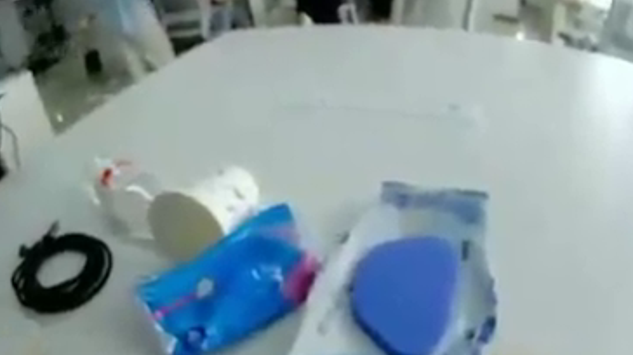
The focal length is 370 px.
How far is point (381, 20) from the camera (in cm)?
227.2
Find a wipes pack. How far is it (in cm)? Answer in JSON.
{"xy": [395, 333], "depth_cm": 21.1}
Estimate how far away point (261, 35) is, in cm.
101.6
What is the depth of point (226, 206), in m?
0.271
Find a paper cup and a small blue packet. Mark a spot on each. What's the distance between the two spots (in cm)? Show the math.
Paper cup: at (192, 220), depth: about 26.6 cm
Small blue packet: at (253, 277), depth: about 25.8 cm
Gap in the image plane: about 6.0 cm
Depth gap = 26.6 - 25.8 = 0.8 cm
Distance = sqrt(gap in the image plane^2 + depth gap^2) = sqrt(6.0^2 + 0.8^2) = 6.1 cm
